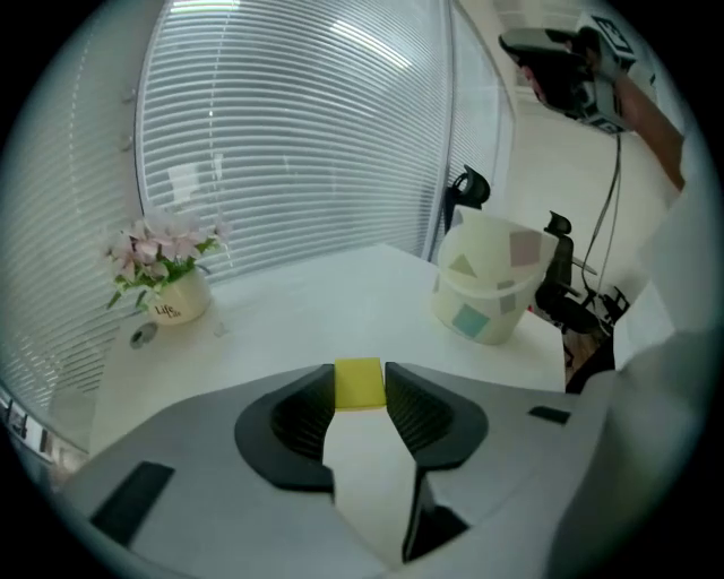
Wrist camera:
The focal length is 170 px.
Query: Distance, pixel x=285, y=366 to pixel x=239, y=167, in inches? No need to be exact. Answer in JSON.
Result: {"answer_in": 15}
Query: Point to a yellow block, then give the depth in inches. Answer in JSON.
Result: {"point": [360, 382], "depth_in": 4}
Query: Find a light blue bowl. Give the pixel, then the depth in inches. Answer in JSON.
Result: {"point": null, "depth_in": null}
